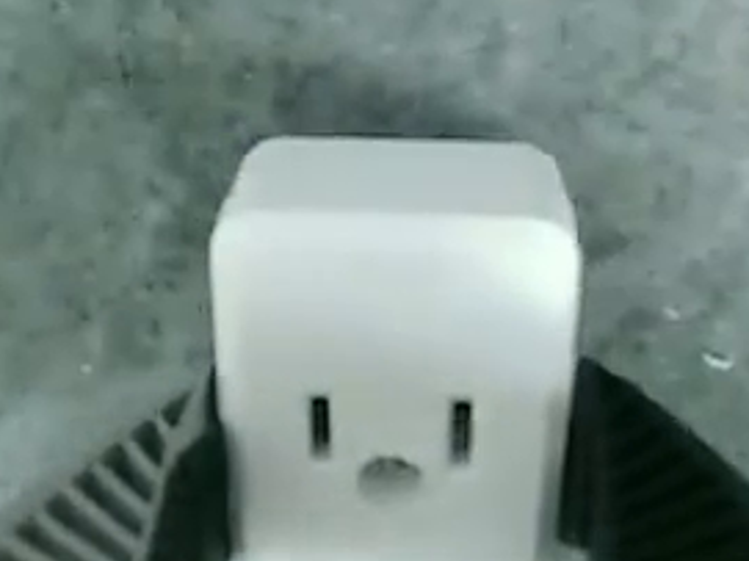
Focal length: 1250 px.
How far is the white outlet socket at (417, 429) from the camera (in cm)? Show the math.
Real span ≈ 2.8 cm
Edge pixels: (225, 429), (565, 429)
Span in the image = 565 - 225 = 340 px
Depth = focal length · real span / span in the image = 1250 · 2.8 / 340 = 10.3 cm
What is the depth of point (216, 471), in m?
0.107
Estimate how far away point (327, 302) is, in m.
0.098
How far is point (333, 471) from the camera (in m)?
0.105
